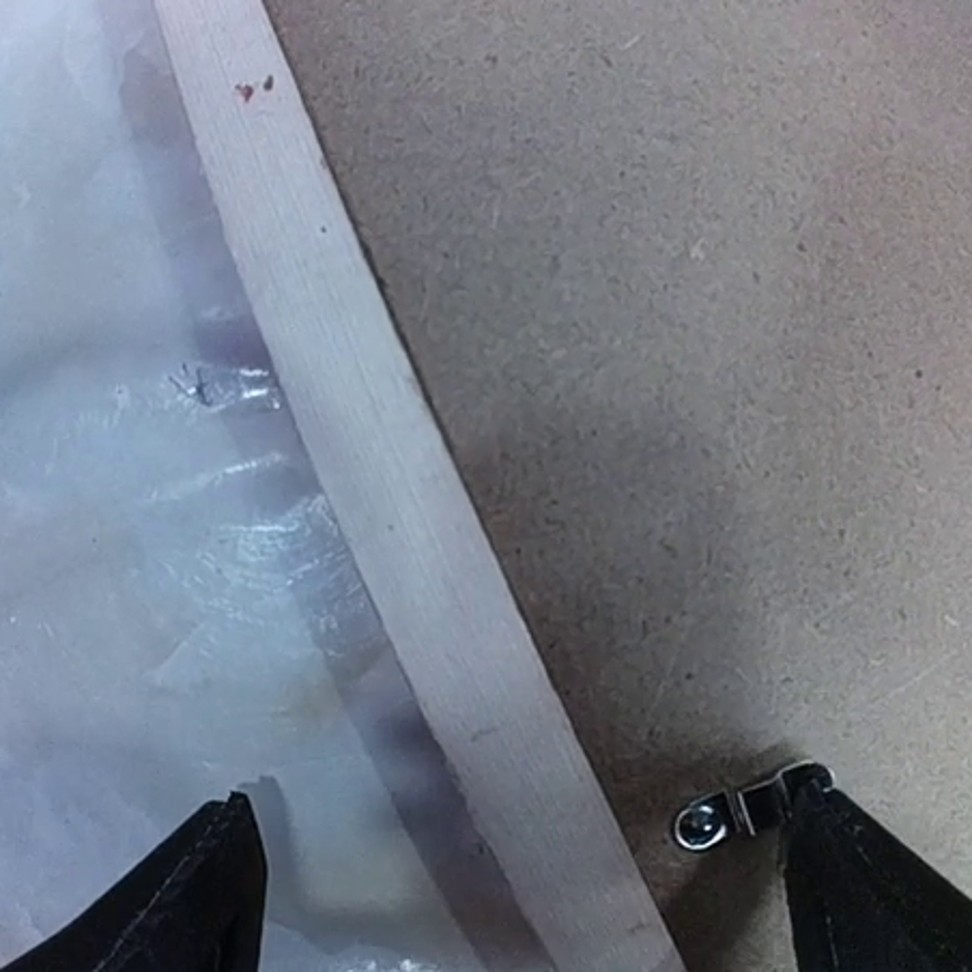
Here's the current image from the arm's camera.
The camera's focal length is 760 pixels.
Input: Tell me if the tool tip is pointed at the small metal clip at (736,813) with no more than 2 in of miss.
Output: yes
